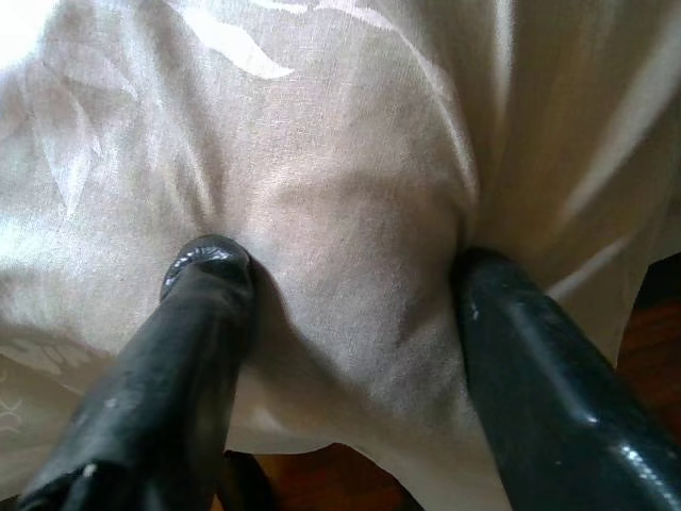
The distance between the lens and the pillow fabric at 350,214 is 84 millimetres.
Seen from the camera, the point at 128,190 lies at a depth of 98 millimetres.
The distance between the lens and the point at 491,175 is 91 millimetres.
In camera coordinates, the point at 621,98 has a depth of 91 millimetres.
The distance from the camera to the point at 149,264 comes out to 100 millimetres.
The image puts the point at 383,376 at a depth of 87 millimetres.
